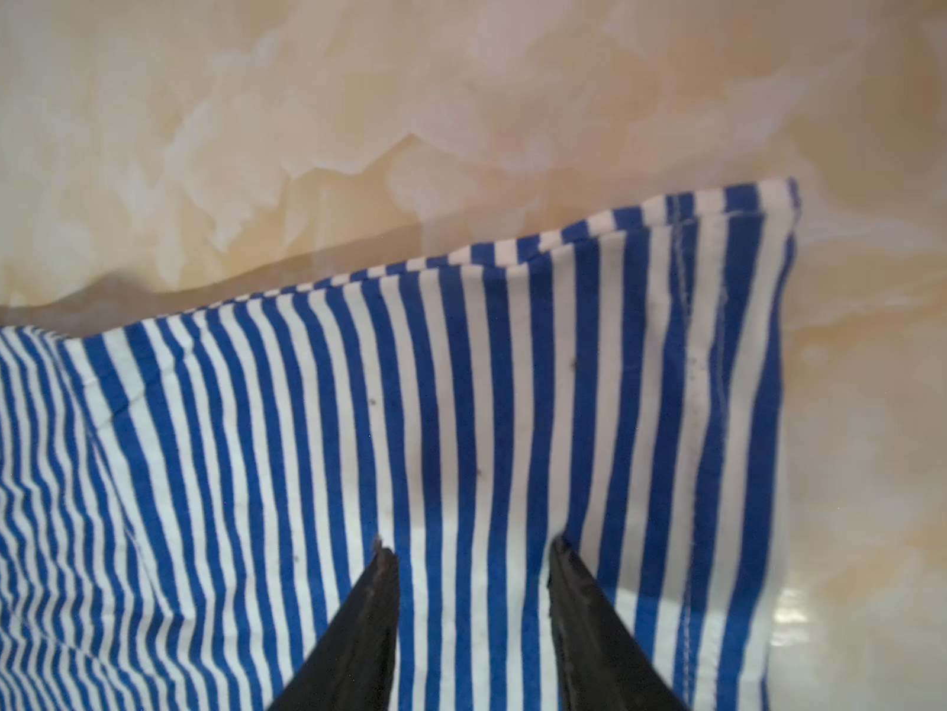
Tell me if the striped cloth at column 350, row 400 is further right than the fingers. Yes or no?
No
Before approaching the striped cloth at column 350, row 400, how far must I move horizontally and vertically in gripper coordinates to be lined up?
Left 3.2 cm; up 3.2 cm
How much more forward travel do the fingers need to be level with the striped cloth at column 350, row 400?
2.1 cm
